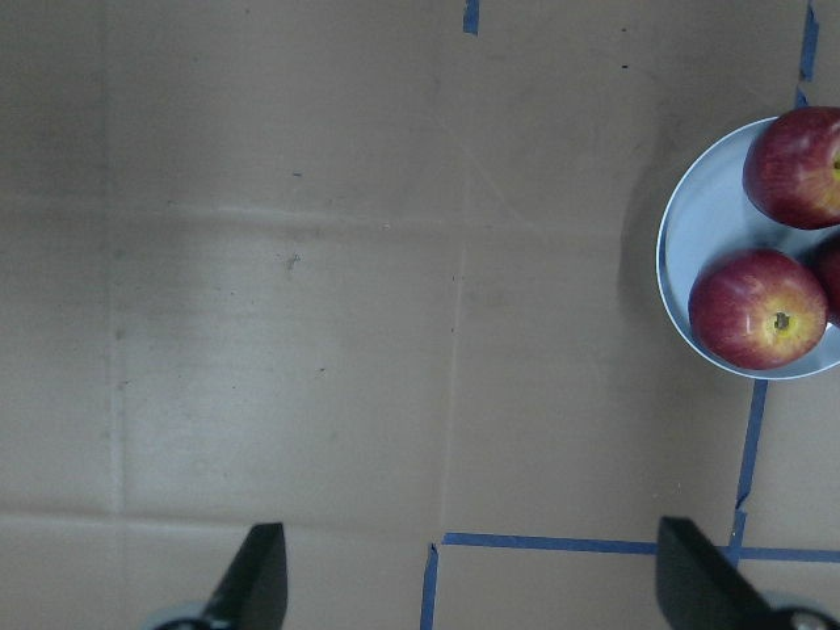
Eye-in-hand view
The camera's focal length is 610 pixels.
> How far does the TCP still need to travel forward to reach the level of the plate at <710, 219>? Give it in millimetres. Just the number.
284
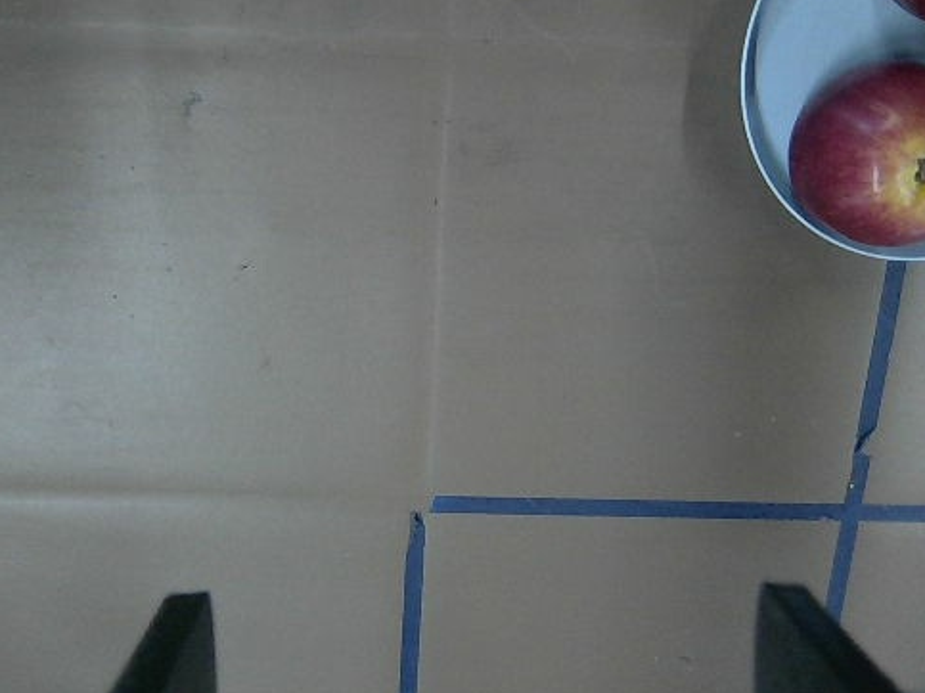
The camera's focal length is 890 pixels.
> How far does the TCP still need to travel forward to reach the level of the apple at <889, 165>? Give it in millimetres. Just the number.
217
